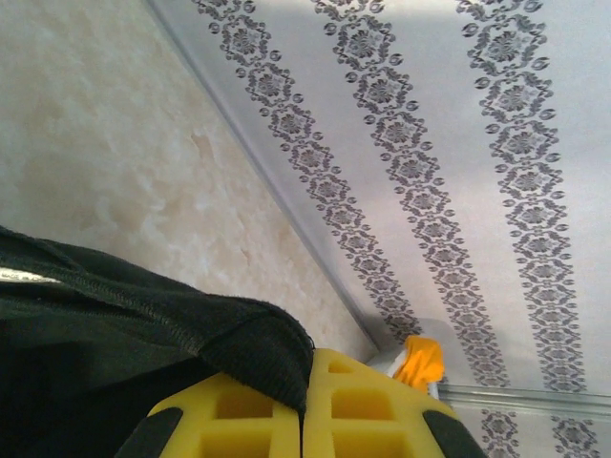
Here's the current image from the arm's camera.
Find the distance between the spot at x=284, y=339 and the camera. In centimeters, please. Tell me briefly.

Roughly 8.2 cm.

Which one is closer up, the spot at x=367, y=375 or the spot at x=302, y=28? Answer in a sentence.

The spot at x=367, y=375 is closer to the camera.

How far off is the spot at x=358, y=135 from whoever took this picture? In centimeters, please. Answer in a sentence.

It's about 50.6 cm away.

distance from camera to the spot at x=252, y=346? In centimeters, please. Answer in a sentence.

It's about 7.5 cm away.

